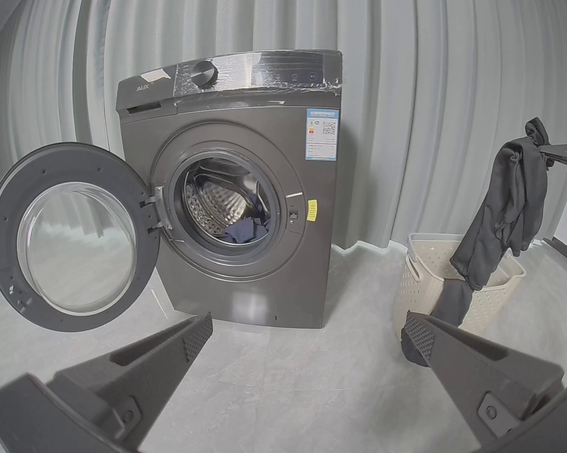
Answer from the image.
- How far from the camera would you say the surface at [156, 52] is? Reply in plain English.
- The estimated depth of the surface at [156, 52] from the camera is 75.9 cm.
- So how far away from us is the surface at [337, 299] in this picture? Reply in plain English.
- The scene depth at the surface at [337, 299] is 83.5 cm.
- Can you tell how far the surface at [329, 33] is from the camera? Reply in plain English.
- In this image, the depth of the surface at [329, 33] is roughly 67.5 cm.
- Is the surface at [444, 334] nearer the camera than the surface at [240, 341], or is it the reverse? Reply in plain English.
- Between the surface at [240, 341] and the surface at [444, 334], the nearer to the camera turns out to be the surface at [444, 334].
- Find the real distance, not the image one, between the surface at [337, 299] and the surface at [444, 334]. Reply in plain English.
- Measured point to point, the surface at [337, 299] and the surface at [444, 334] are 83.7 cm apart.
